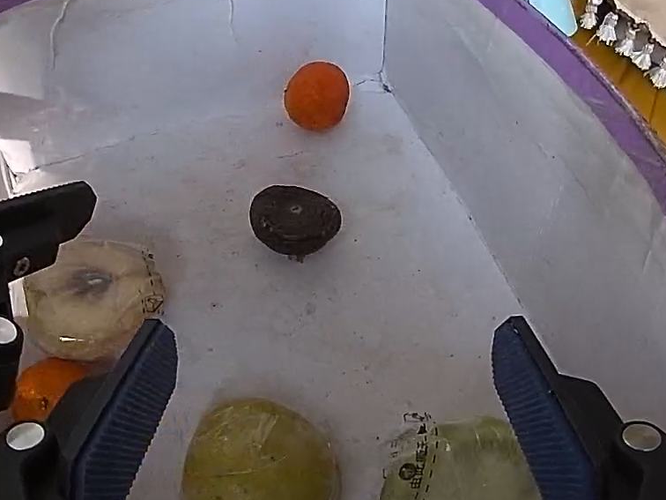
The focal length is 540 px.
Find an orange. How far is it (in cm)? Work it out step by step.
Location: (314, 97)
Edge pixels: (316, 62), (316, 130)
Span in the image = 130 - 62 = 68 px
Physical span ≈ 3.7 cm
Distance = focal length × physical span / span in the image = 540 × 3.7 / 68 = 29.4 cm
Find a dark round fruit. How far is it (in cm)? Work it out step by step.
Location: (295, 220)
Edge pixels: (250, 210), (337, 232)
Span in the image = √((337 - 250)² + (232 - 210)²) = 90 px
Physical span ≈ 4.1 cm
Distance = focal length × physical span / span in the image = 540 × 4.1 / 90 = 24.6 cm
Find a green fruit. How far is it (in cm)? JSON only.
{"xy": [261, 471], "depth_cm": 16.8}
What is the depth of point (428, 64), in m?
0.273
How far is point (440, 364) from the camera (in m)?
0.224
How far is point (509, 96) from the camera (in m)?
0.218
